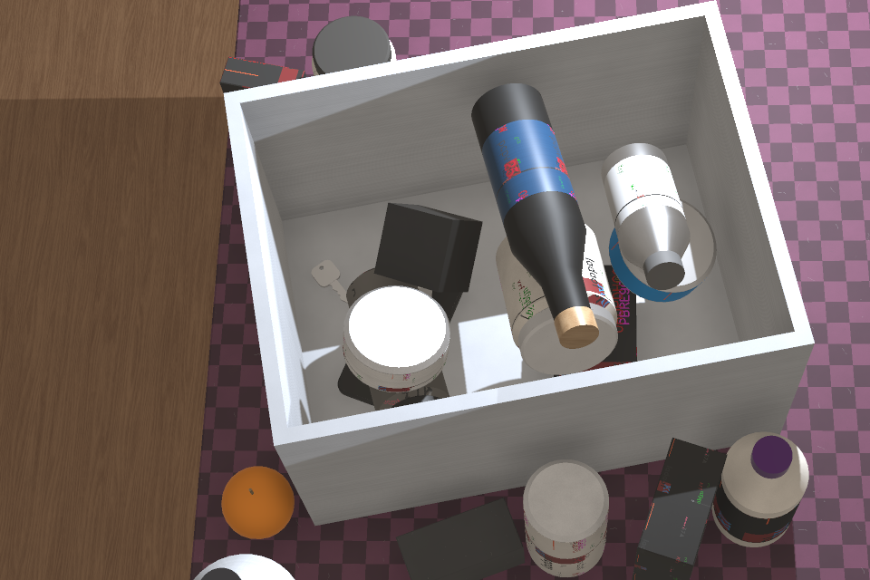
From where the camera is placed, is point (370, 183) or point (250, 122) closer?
point (250, 122)

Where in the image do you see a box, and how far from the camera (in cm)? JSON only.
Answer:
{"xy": [679, 512], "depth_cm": 122.5}

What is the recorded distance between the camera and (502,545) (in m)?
1.34

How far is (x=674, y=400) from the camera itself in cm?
127.4

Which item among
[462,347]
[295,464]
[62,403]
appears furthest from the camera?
[62,403]

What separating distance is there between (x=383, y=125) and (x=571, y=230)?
0.22 m

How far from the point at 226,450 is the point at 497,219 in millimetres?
319

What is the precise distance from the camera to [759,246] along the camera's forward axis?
4.211 feet

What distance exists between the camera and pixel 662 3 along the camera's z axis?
159.0 centimetres

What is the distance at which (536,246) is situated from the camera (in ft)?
4.11

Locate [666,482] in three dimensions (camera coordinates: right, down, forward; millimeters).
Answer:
(172, 143, 1235)

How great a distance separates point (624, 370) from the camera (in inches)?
47.78

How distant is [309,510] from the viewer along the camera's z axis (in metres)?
1.37

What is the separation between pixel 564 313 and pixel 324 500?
0.893ft

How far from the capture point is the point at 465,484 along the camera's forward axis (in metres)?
1.38

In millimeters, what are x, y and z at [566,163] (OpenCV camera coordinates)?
(120, -115, 1519)

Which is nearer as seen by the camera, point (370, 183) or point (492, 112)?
point (492, 112)

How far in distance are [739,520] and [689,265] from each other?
210 millimetres

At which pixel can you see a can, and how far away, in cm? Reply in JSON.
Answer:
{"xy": [396, 339], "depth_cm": 131.2}
